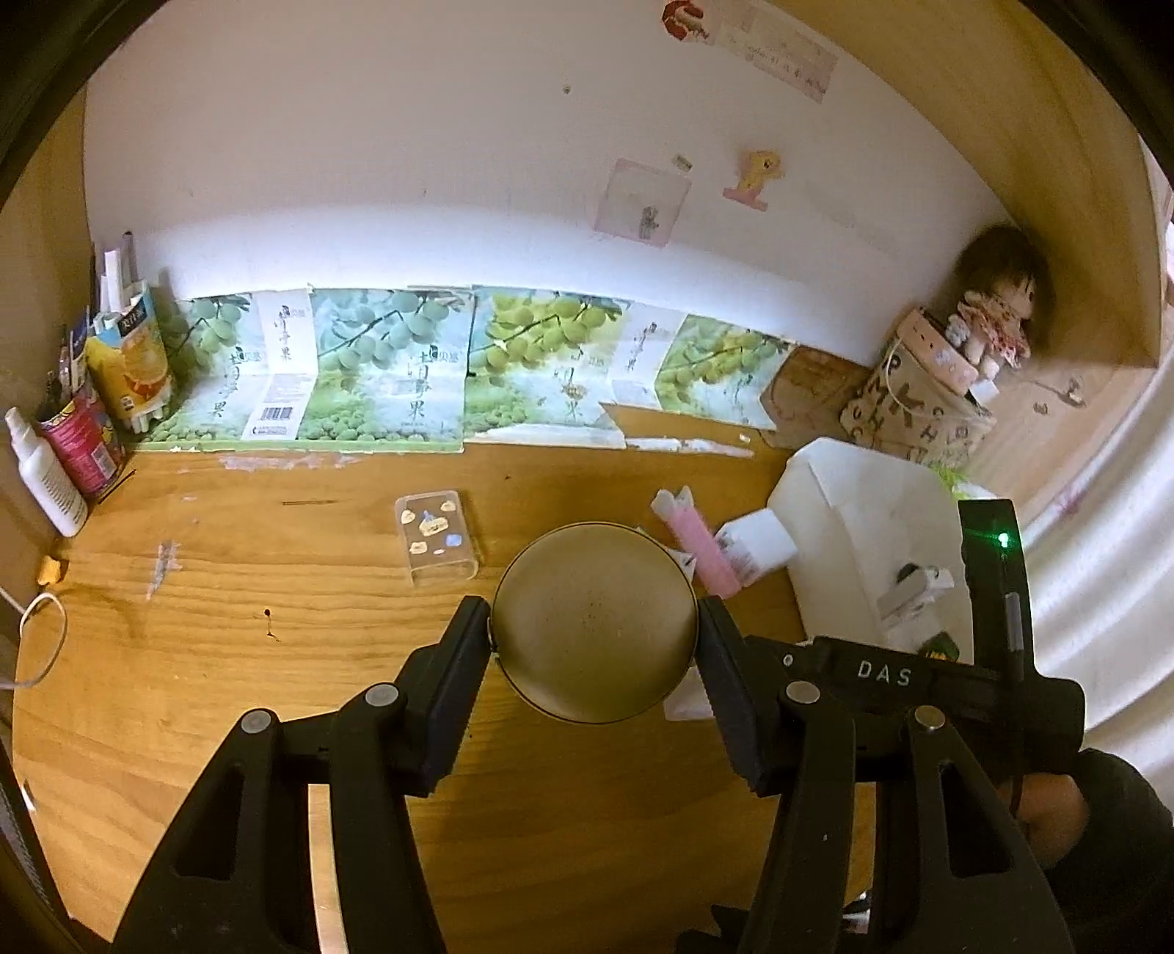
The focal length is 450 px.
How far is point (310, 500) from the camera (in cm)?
30.2
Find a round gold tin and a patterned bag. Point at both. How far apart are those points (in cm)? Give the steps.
Round gold tin: pixel (592, 621), depth ≈ 10.5 cm
Patterned bag: pixel (918, 398), depth ≈ 45.0 cm
Gap across the image ≈ 44.1 cm
Depth gap = 45.0 − 10.5 = 34.5 cm
Distance = √(gap across the image² + depth gap²) = √(44.1² + 34.5²) = 56.0 cm
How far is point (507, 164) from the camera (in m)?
0.282
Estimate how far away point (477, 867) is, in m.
0.183
